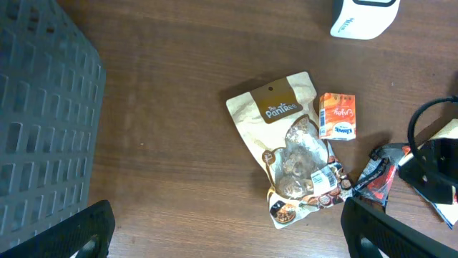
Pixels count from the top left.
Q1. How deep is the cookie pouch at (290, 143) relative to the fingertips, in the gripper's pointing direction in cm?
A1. Roughly 25.5 centimetres

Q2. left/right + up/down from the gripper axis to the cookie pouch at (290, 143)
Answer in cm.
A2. 9.9 centimetres to the right, 11.3 centimetres down

